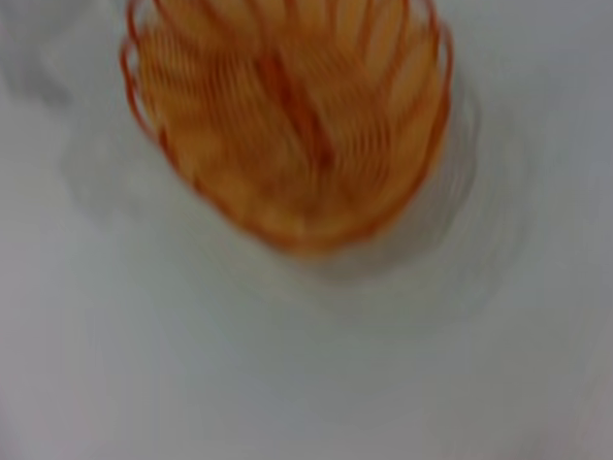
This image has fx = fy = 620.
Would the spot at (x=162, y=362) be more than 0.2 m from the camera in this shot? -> Yes.
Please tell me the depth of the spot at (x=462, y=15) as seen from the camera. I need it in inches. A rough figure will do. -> Somewhere near 13 in.
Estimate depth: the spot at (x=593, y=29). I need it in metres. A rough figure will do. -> It's roughly 0.32 m from the lens.
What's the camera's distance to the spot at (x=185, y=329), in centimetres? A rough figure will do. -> Looks like 29 cm.
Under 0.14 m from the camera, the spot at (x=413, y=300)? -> No.
